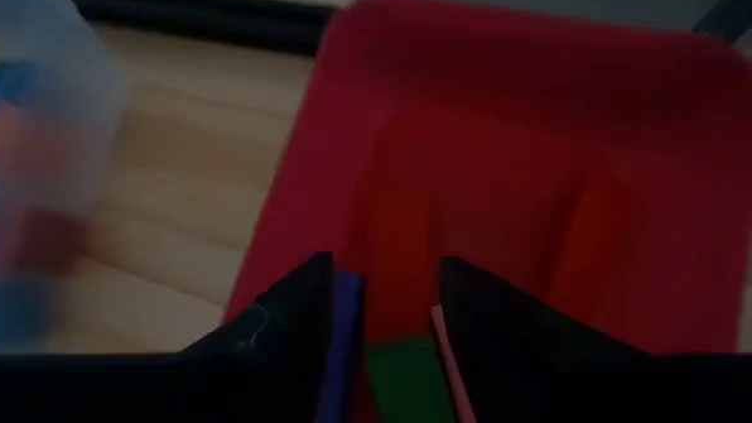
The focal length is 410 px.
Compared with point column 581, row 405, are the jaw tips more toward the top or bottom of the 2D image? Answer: Top
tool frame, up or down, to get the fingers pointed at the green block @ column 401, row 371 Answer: Down
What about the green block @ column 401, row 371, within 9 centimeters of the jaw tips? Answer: Yes
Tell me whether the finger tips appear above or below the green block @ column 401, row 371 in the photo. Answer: Above
